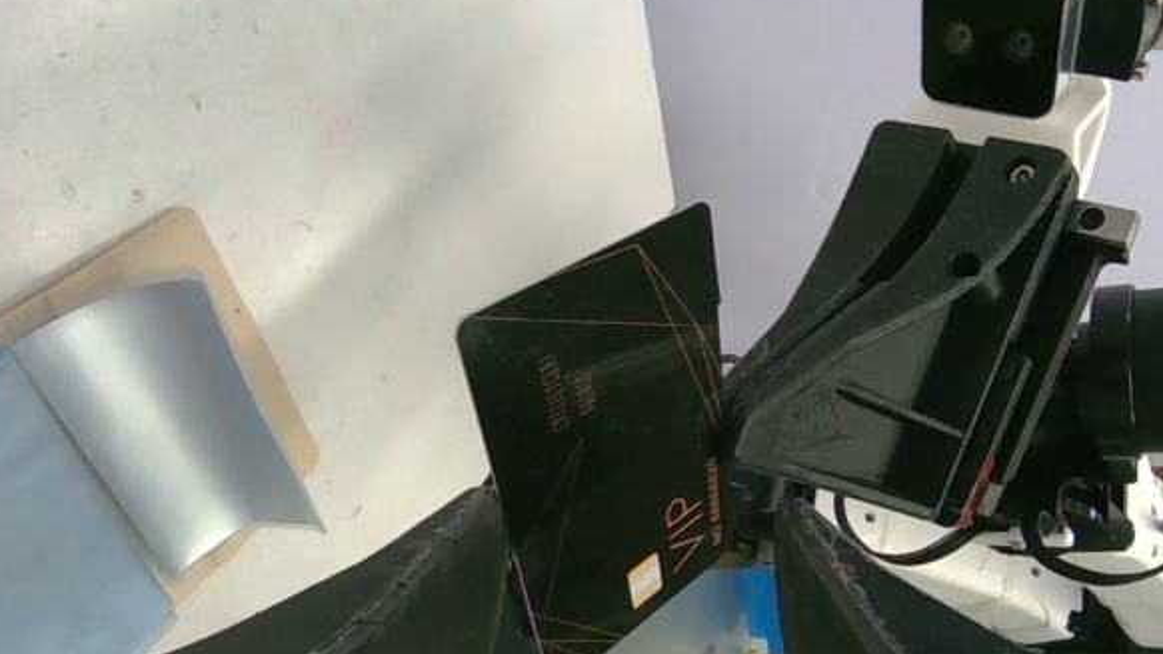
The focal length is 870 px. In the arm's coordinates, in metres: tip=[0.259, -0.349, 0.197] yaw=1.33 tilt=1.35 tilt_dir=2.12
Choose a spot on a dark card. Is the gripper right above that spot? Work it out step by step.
Dark card: at (592, 351)
Spot straight below the gripper: (555, 504)
Offset right in the picture: about -0.002 m
Offset up in the picture: about 0.027 m
Picture right, in the arm's axes = (cos(yaw), sin(yaw)) = (cos(1.33), sin(1.33)) = (0.238, 0.971)
Picture up, in the arm's axes = (-sin(yaw), cos(yaw)) = (-0.971, 0.238)
Move = offset right * picture right + offset up * picture up = -0.002 * (0.238, 0.971) + 0.027 * (-0.971, 0.238) = (-0.027, 0.004) m
Goal = tip + move = (0.259, -0.349) + (-0.027, 0.004) = (0.232, -0.345) m
Distance to move = sqrt((-0.027)^2 + 0.004^2) = 0.027 m
Lined up (within 0.02 m)? 0.027 >= 0.02, so no
